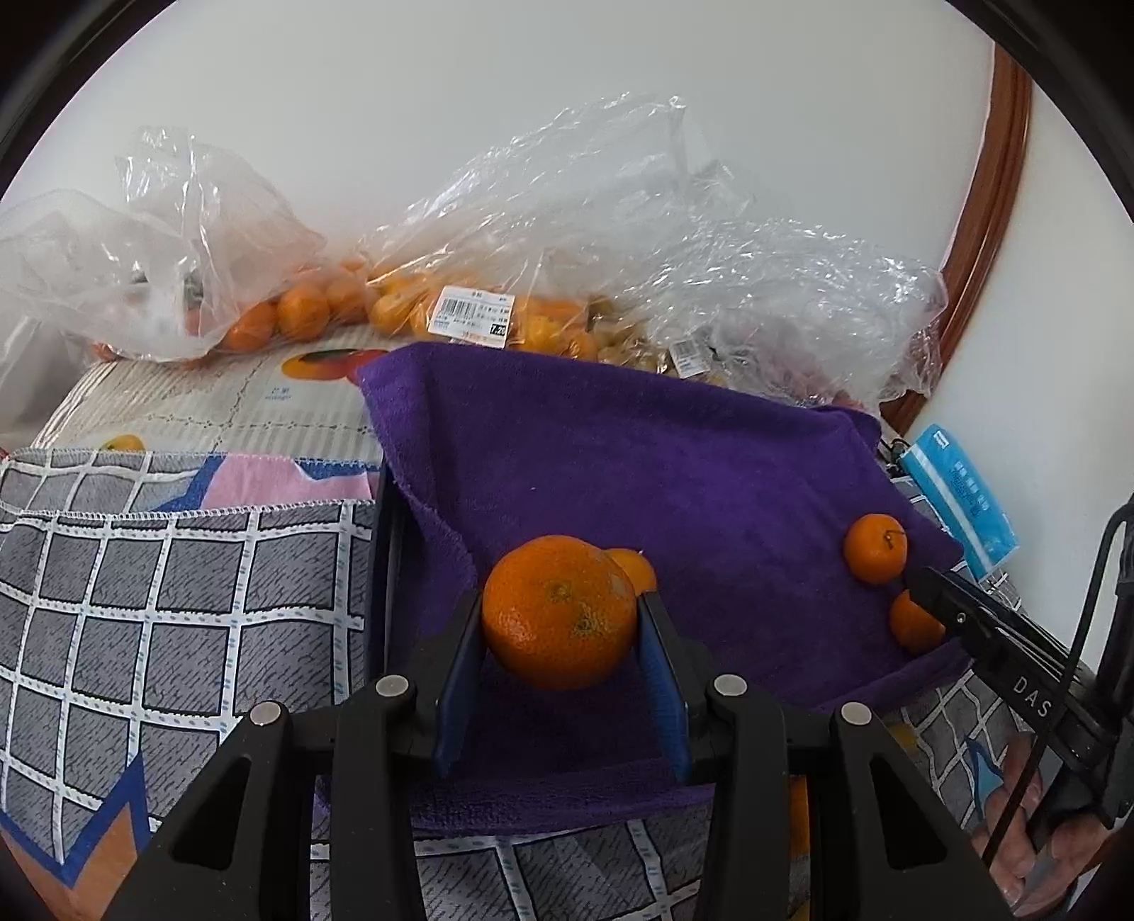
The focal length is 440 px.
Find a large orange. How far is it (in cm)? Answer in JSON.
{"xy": [561, 613], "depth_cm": 9.8}
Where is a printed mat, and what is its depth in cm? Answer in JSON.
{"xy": [233, 404], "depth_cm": 18.7}
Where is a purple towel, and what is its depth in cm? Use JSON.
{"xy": [674, 482], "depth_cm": 22.9}
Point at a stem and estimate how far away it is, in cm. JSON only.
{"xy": [889, 536], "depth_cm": 19.2}
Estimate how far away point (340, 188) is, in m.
0.256
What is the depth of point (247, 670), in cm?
10.4
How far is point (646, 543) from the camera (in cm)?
19.1
